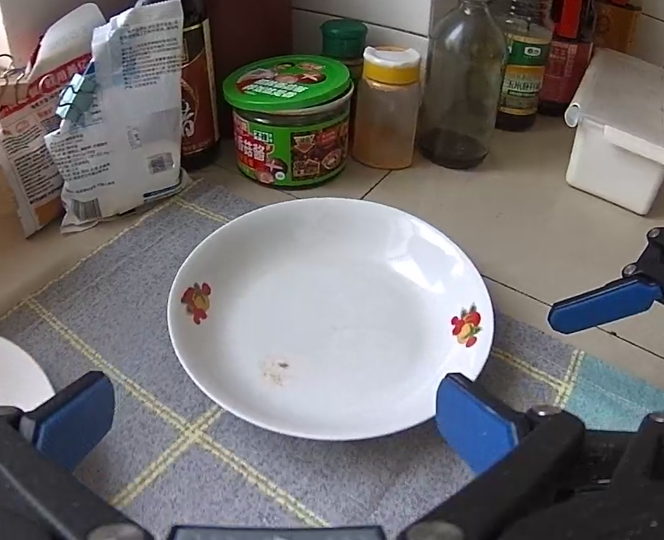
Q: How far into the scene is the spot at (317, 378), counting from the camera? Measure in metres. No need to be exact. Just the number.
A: 0.29
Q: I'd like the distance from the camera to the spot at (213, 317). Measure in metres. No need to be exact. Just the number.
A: 0.31
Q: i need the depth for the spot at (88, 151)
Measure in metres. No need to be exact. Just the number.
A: 0.36
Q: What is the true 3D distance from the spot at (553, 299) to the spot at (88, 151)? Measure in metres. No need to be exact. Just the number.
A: 0.35
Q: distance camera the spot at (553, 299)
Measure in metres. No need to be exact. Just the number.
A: 0.35
